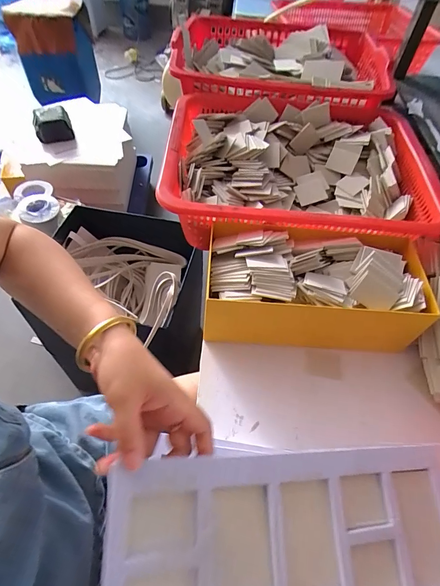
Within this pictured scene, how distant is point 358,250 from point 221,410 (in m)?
0.299

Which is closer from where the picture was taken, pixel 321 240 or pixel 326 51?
pixel 321 240

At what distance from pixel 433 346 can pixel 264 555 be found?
0.361 meters

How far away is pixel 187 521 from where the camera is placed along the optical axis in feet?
0.903

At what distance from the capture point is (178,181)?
0.582 meters

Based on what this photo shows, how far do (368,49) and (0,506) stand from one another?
3.483ft

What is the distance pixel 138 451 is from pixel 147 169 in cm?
166.9

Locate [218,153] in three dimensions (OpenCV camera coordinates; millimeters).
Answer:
(-2, -260, 640)

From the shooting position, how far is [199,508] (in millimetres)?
282

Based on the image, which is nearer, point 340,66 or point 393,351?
point 393,351

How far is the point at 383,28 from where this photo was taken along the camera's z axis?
3.807 feet

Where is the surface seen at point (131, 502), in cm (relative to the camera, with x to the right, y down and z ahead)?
(-6.7, 16.0, 26.2)

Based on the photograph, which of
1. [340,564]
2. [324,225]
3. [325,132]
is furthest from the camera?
[325,132]

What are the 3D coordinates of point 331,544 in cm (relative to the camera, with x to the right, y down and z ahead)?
(10.1, 22.8, 31.2)

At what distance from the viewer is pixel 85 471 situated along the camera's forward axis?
423 mm

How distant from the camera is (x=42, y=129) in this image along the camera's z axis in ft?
4.329

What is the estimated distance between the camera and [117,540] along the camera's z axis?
0.253 metres

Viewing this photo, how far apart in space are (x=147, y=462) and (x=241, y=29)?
1.082m

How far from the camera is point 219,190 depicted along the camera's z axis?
0.605 metres

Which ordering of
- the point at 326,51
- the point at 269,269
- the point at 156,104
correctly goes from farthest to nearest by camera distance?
the point at 156,104 → the point at 326,51 → the point at 269,269

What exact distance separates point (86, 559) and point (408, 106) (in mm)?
1017

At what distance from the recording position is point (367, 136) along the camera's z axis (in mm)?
683

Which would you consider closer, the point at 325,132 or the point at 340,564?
the point at 340,564
